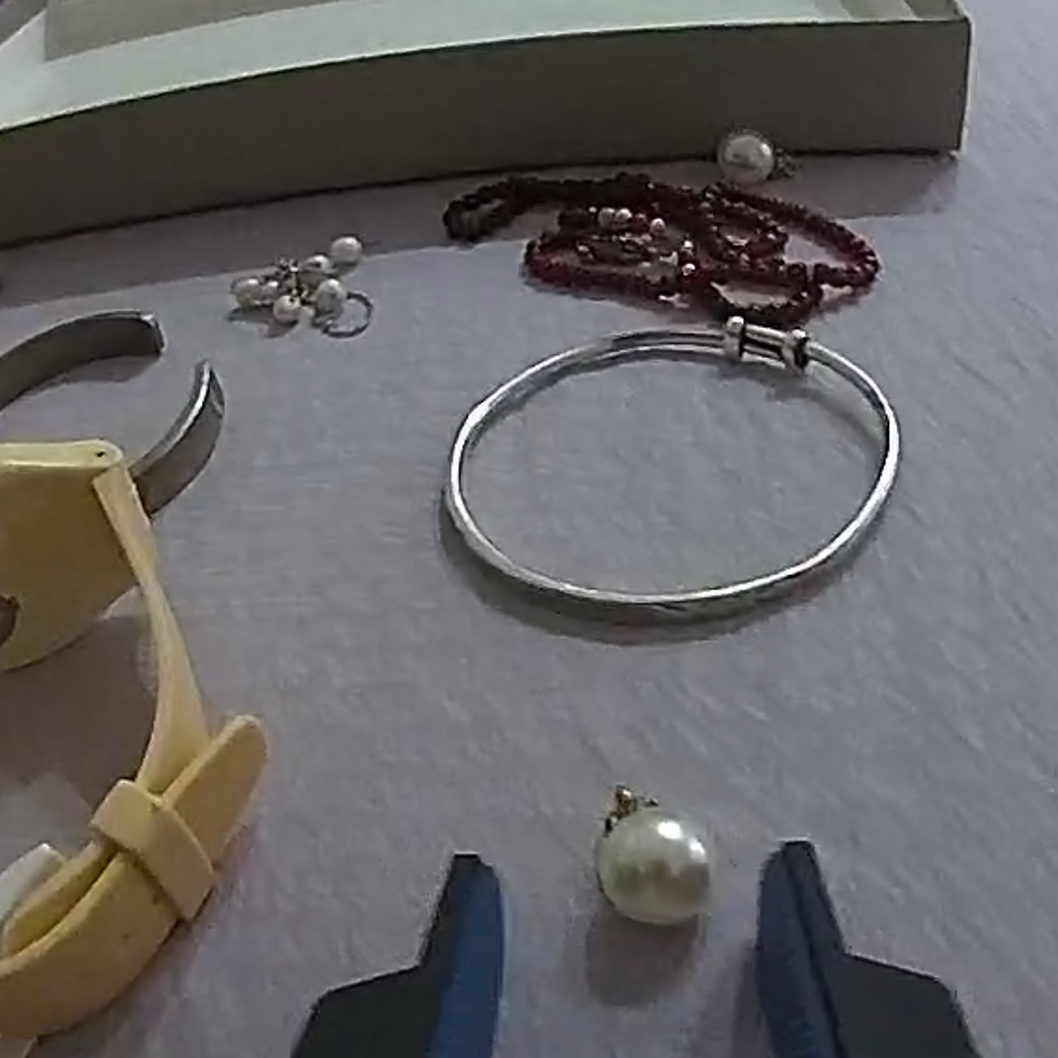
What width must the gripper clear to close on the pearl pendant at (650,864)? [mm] Maybe 13 millimetres.
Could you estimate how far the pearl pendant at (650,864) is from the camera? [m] Approximately 0.121 metres.
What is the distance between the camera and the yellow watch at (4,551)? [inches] Maybe 5.6 inches.
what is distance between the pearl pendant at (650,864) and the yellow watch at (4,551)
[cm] I'd say 9.7 centimetres.
